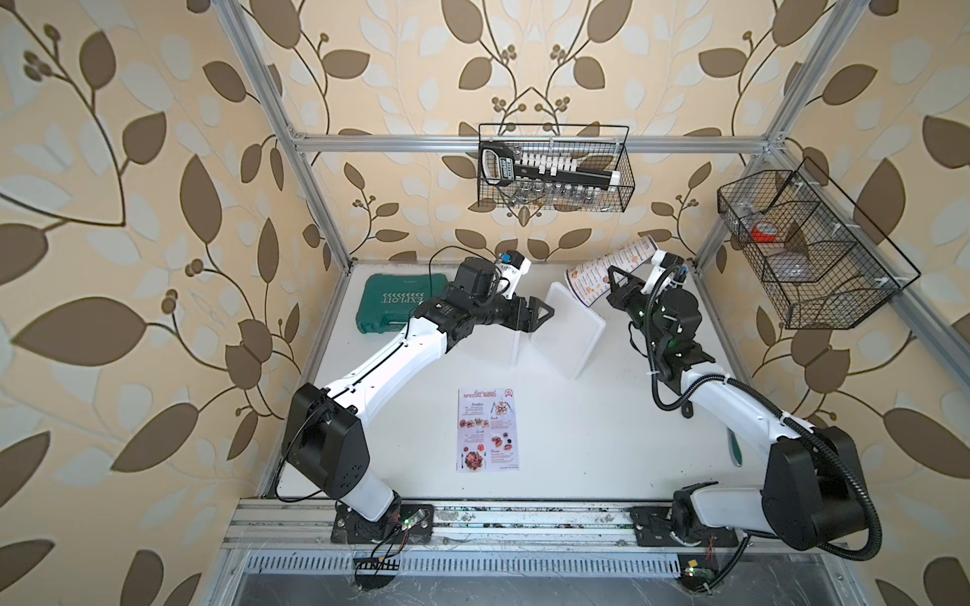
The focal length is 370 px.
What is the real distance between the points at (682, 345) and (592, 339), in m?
0.23
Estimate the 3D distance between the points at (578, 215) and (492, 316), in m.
0.58
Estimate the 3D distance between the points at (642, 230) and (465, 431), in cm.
79.6
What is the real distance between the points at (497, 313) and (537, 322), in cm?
8.1
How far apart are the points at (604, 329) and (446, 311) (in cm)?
39.7
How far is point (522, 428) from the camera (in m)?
0.88
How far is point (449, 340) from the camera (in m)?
0.58
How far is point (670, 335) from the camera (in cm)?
63.3
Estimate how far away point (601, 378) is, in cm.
96.2
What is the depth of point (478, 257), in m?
0.65
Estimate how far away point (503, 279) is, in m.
0.70
